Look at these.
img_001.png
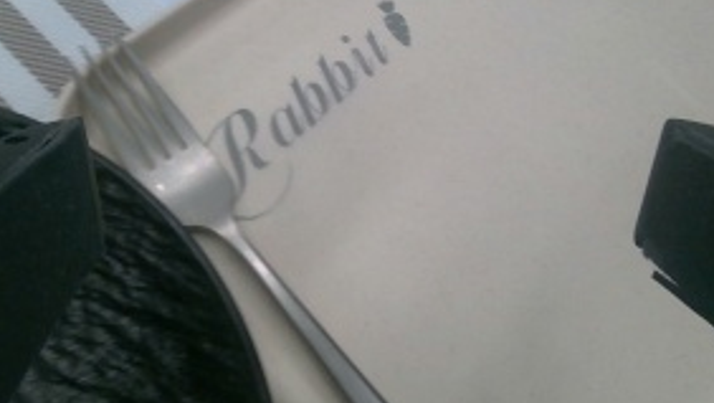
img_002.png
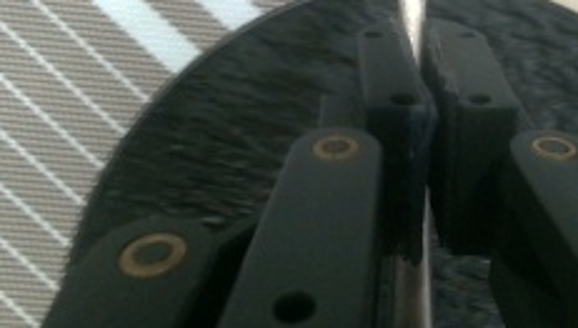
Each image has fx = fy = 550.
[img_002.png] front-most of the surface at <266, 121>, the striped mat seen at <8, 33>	surface at <266, 121>
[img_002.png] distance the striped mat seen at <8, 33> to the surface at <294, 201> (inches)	6.2
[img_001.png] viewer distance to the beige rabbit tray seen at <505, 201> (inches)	7.3
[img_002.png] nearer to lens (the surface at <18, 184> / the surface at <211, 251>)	surface at <211, 251>
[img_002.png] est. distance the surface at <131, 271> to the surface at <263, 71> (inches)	4.0
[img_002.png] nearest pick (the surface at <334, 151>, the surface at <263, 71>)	surface at <334, 151>
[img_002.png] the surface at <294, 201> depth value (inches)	2.8
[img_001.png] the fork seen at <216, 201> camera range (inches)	6.5
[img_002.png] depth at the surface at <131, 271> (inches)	2.6
